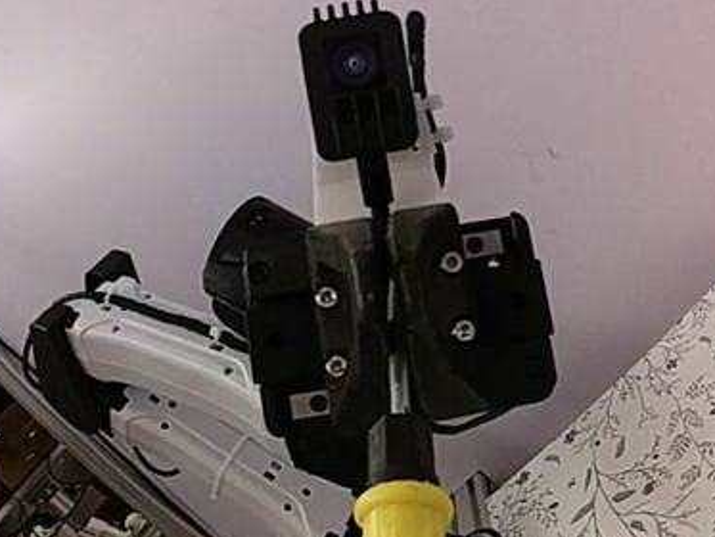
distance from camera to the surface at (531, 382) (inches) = 8.1
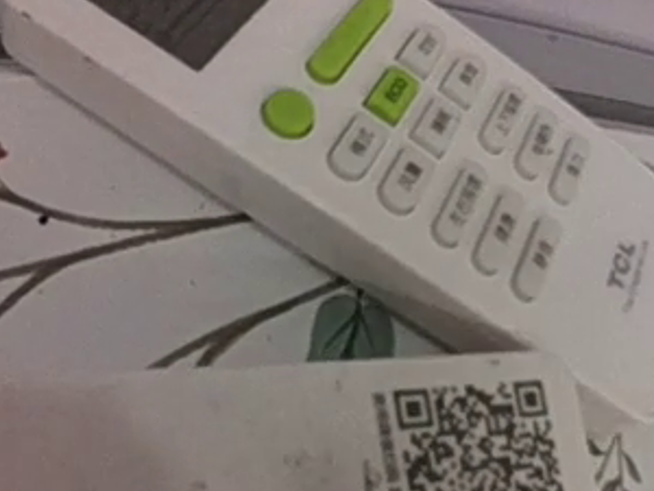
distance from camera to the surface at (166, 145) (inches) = 4.7
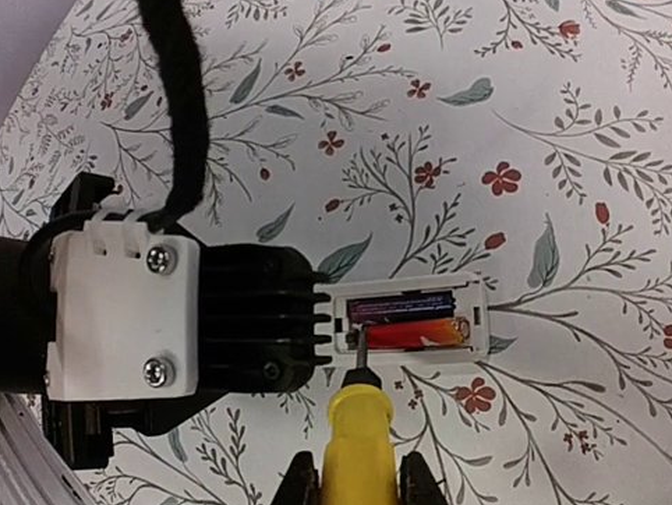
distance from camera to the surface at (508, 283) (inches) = 7.5
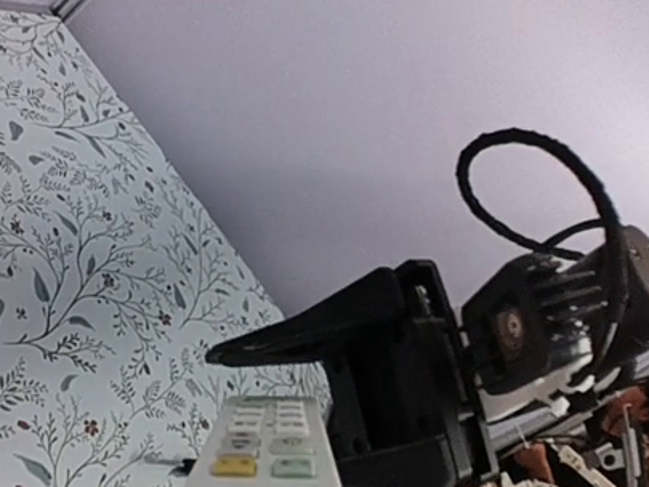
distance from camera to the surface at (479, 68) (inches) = 28.9
